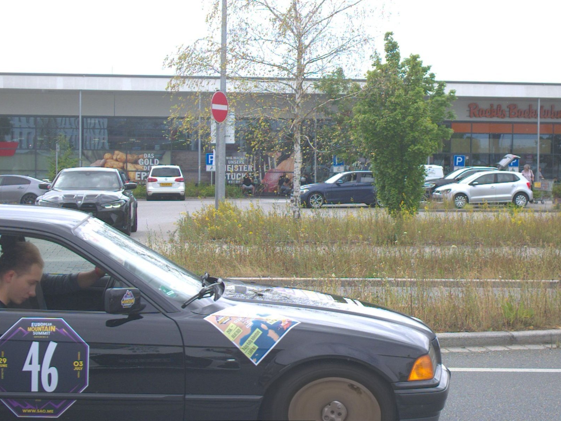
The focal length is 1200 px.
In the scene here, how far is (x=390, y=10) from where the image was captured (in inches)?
946

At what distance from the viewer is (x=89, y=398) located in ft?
18.5

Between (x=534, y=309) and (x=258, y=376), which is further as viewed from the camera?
(x=534, y=309)

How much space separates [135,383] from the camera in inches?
221

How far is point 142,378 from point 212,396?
1.12 feet

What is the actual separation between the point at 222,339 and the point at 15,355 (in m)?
0.97

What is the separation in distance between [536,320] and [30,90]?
5866cm

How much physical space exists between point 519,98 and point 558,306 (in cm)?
5916

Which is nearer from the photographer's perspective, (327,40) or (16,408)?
(16,408)

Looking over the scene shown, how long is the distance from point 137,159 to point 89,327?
209 ft

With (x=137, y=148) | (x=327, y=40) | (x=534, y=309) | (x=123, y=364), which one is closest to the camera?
(x=123, y=364)

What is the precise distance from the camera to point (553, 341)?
1008cm

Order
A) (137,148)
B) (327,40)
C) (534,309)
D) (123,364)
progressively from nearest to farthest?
1. (123,364)
2. (534,309)
3. (327,40)
4. (137,148)

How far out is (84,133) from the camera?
68422mm

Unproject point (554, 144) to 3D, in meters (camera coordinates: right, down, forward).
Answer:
(17.90, -4.30, 78.71)

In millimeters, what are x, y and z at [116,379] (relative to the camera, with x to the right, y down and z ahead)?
(-770, 789, 5654)

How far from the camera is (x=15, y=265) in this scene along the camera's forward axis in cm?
578

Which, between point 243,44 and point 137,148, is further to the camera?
point 137,148

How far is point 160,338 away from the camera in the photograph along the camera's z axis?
18.8 ft

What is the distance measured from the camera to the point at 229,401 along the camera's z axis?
565 cm

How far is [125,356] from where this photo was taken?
18.7 ft

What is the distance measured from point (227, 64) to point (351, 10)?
2.71 metres

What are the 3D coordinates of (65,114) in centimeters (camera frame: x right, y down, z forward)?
(-1225, -541, 6823)
